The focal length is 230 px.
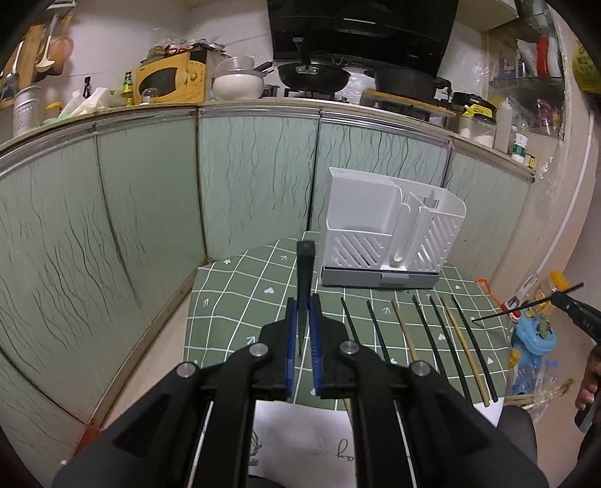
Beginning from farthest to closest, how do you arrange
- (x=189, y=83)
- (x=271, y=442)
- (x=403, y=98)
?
(x=189, y=83), (x=403, y=98), (x=271, y=442)

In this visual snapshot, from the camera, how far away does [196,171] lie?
31.61 inches

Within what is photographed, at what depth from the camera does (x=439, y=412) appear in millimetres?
44

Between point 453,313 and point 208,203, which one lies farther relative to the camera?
point 208,203

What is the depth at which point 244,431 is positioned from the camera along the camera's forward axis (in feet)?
0.14

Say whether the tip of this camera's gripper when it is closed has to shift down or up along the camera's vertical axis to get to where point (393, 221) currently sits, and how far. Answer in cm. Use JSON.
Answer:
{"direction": "up", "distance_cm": 7.8}

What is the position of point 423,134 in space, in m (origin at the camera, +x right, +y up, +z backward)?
(0.393, 0.371, -0.600)

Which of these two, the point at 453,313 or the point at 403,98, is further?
the point at 403,98

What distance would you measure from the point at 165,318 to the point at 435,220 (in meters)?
0.91

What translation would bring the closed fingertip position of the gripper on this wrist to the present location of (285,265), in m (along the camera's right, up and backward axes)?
(-0.028, 0.004, -0.302)

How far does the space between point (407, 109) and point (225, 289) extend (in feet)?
3.25

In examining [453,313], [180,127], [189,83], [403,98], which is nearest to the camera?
[453,313]

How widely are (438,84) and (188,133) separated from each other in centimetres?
101.8

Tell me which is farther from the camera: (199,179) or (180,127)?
(199,179)

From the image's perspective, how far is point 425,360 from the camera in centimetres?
27.0

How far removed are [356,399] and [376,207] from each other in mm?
316

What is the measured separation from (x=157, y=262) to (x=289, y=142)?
23.56 inches

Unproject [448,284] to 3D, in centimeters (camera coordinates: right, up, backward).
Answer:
(32.3, -7.6, -42.9)

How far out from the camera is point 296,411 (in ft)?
0.69

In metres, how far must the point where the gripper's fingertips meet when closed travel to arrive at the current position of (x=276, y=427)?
0.17

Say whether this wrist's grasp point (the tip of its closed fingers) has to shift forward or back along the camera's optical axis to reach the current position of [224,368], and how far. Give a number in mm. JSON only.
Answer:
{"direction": "back", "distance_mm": 65}

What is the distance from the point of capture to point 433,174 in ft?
2.16

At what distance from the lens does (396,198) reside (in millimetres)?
321

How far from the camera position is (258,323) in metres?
0.31

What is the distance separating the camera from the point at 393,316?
13.55 inches

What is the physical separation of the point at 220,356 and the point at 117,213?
486 mm

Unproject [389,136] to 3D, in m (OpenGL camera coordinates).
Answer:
(0.280, 0.359, -0.632)
